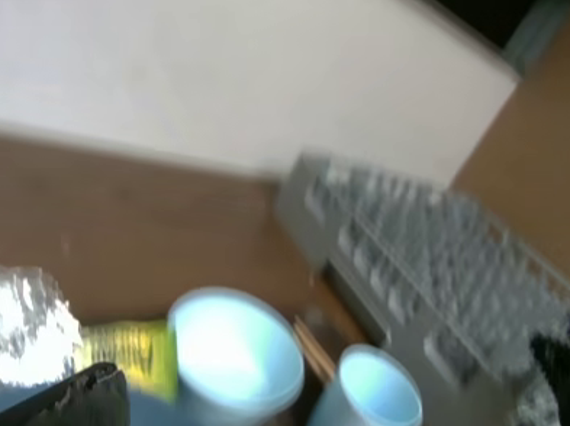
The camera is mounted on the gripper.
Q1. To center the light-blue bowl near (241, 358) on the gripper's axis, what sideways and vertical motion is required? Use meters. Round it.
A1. Left 0.09 m, then down 0.23 m

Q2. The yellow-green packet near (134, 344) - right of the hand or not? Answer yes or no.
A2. No

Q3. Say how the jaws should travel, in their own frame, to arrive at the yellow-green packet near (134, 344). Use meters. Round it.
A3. Left 0.15 m, then down 0.16 m, then forward 0.20 m

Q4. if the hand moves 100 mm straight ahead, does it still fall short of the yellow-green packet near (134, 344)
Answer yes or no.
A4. Yes

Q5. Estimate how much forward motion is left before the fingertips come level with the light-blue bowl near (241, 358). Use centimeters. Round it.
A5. Approximately 27 cm

